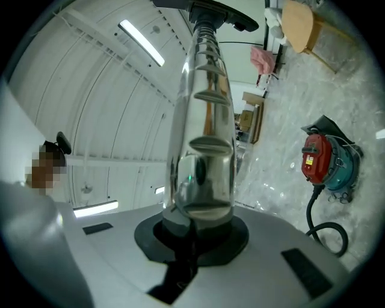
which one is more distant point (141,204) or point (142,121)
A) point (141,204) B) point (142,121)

A

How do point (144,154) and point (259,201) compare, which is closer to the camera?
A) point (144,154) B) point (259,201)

B

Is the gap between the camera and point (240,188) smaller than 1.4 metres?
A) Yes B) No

B

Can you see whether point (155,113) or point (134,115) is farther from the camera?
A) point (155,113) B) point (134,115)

A

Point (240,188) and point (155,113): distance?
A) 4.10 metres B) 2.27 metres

A

